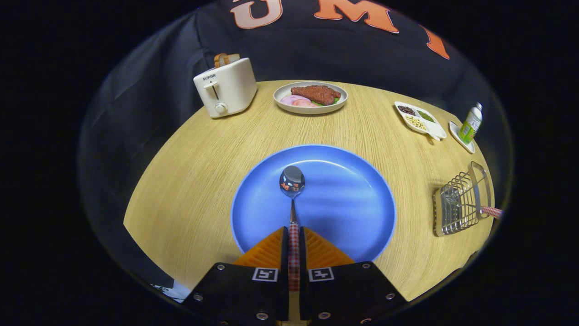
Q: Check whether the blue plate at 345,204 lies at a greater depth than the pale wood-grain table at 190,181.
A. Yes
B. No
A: B
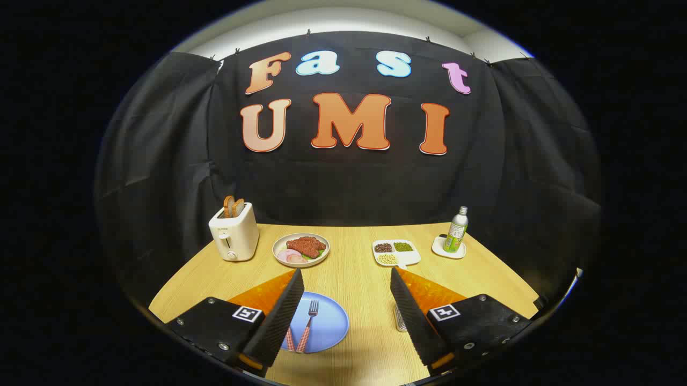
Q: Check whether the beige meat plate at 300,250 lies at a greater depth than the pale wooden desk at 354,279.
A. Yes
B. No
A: A
